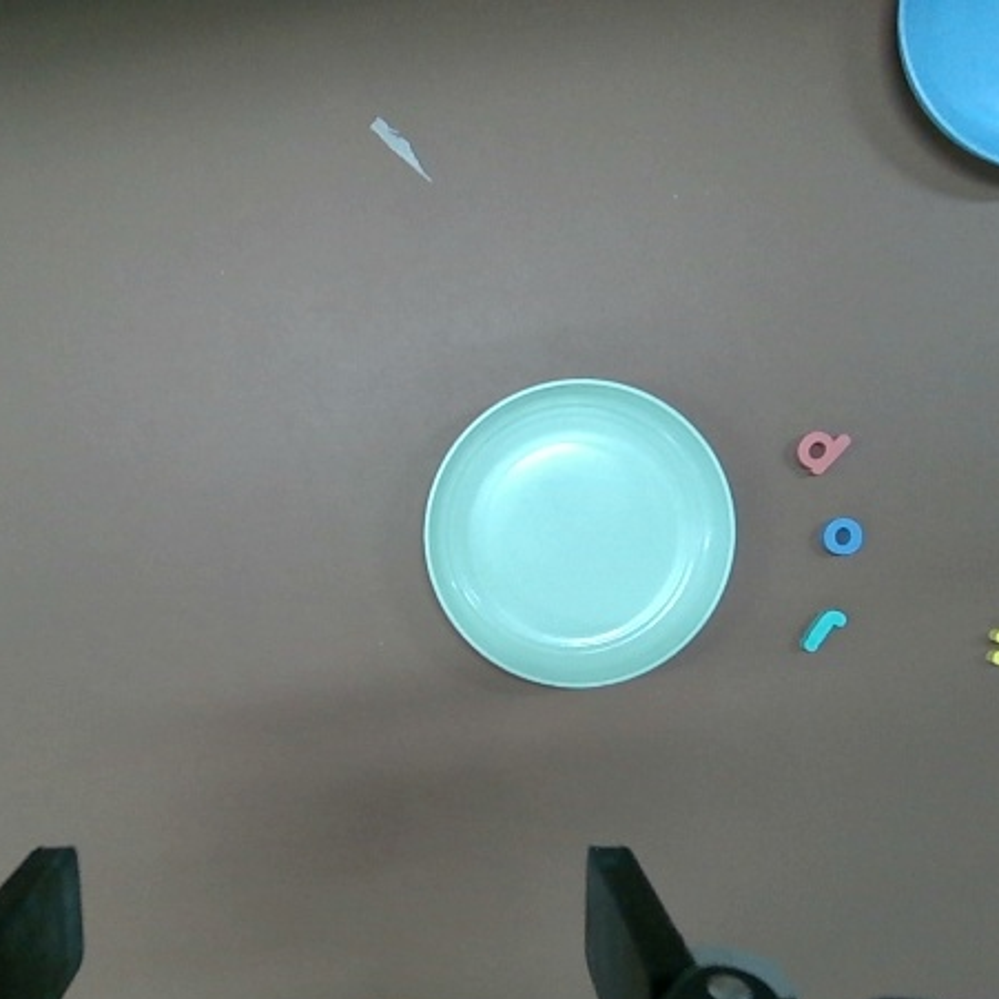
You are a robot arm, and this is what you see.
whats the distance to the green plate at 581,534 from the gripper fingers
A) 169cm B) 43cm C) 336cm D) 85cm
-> B)
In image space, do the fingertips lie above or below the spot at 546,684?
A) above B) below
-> B)
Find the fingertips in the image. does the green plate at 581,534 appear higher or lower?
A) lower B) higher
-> B)
